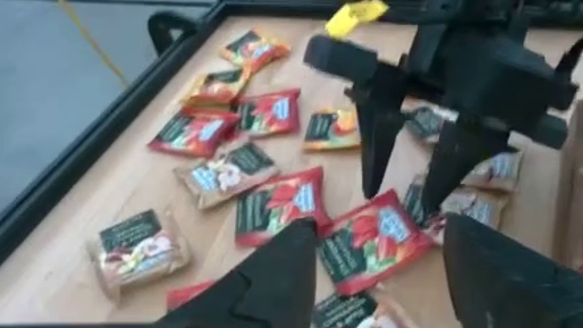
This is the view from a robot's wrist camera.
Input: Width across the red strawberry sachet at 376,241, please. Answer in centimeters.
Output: 7.1 centimeters
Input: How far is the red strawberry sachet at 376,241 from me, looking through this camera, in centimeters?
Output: 31.0 centimeters
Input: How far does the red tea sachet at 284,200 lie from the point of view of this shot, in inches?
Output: 13.8 inches
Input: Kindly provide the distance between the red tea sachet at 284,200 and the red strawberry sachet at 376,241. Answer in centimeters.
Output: 8.6 centimeters
